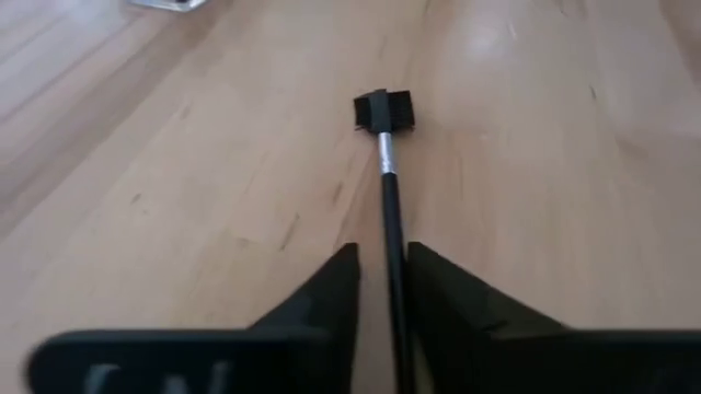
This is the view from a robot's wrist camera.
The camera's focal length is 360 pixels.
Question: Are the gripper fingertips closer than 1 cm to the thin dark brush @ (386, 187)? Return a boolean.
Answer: false

